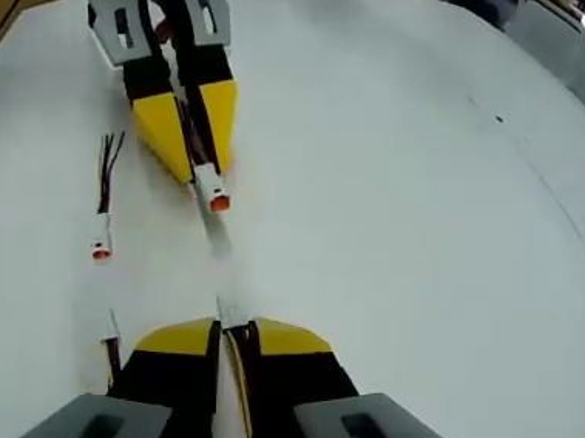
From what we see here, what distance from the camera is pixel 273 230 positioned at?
0.183m

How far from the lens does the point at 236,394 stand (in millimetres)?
131

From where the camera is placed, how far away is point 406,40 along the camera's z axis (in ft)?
1.372

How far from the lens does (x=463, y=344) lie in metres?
0.163

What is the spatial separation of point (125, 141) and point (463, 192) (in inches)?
10.15

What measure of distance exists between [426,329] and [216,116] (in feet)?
0.529

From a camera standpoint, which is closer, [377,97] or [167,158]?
[167,158]

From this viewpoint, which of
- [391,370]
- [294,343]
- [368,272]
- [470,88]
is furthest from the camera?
[470,88]

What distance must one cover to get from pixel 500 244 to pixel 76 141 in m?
0.323

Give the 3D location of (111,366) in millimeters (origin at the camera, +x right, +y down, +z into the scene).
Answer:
(-77, 70, 121)

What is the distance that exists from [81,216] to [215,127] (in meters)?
0.095

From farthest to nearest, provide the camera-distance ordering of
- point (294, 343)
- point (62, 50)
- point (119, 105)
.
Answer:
point (62, 50), point (119, 105), point (294, 343)

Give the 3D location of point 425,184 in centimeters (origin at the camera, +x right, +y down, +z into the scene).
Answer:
(10.1, -2.3, 23.1)

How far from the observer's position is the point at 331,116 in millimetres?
257

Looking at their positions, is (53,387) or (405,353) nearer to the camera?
(53,387)

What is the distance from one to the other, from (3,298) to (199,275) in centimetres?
11.1

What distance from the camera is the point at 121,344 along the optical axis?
129 millimetres

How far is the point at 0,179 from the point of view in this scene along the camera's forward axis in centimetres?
15.7

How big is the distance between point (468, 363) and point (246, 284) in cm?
13.7

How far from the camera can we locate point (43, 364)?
0.110m

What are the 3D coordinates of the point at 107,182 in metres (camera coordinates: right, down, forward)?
(-0.113, -0.021, 0.177)

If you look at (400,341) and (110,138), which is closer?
(400,341)

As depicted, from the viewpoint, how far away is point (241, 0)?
16.06 inches
